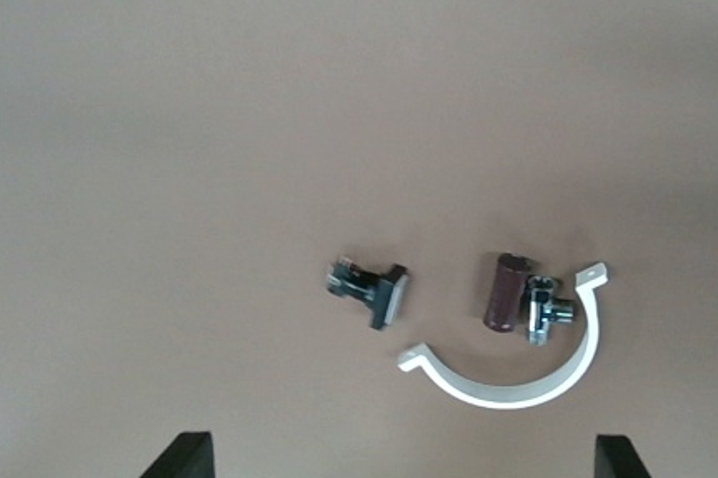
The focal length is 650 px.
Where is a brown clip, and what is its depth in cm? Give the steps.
Pixel: (503, 295)
Endpoints: (499, 332), (516, 257)
Size in the image = √((516 - 499)² + (332 - 257)²) = 77 px
Actual size ≈ 6.5 cm
Depth = focal length × actual size / size in the image = 650 × 6.5 / 77 = 54.9 cm
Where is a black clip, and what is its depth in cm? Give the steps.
Pixel: (373, 290)
Endpoints: (326, 277), (401, 302)
Size in the image = √((401 - 326)² + (302 - 277)²) = 79 px
Actual size ≈ 6.7 cm
Depth = focal length × actual size / size in the image = 650 × 6.7 / 79 = 55.1 cm
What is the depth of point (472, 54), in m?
0.482
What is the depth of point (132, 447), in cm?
67.2
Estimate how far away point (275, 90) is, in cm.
51.0
